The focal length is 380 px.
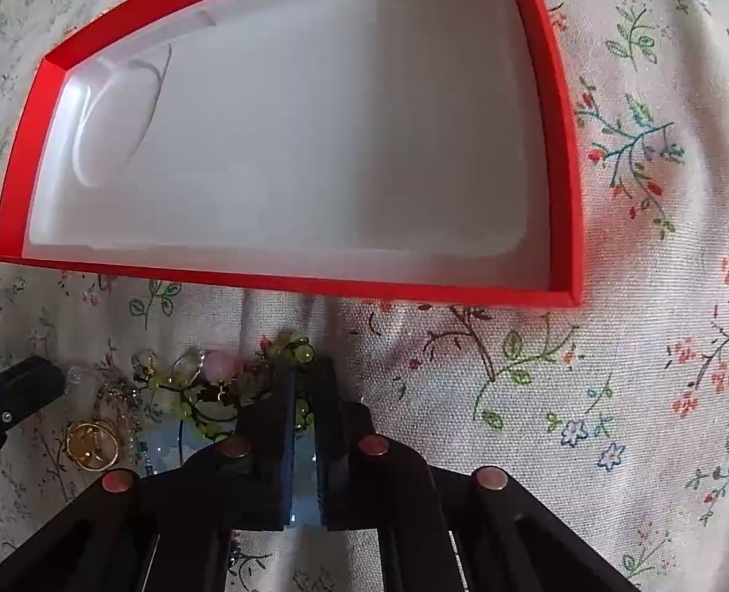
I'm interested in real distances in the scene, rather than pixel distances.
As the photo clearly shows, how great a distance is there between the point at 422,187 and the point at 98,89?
140mm

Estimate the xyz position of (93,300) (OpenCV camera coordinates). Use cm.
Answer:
(-12.5, 0.4, 14.5)

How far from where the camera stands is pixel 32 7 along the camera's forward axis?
0.22 meters

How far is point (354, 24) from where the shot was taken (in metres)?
0.08

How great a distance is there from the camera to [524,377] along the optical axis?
0.10 metres

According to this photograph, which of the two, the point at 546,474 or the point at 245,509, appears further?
the point at 546,474

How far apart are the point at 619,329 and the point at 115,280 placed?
7.52 inches

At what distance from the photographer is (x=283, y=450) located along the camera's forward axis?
7.9 centimetres

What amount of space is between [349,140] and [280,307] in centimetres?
6.5

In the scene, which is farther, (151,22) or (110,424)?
(110,424)

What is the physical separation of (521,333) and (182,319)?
0.12 meters

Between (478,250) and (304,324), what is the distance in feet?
0.23

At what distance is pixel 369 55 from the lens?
7.7 cm

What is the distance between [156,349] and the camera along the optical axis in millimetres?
135

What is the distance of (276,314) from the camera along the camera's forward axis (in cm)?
12.5

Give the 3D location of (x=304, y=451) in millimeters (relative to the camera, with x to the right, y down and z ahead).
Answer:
(-18, 50, 116)

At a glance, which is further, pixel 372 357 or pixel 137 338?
pixel 137 338

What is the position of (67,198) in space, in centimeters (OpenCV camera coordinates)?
(-11.2, -3.7, 11.1)

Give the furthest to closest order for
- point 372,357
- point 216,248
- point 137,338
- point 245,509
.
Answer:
point 137,338
point 372,357
point 216,248
point 245,509

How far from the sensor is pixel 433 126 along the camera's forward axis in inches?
2.86

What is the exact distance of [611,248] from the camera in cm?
9.5

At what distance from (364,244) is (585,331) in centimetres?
6.7

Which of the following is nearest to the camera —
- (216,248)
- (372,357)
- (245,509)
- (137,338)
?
(245,509)
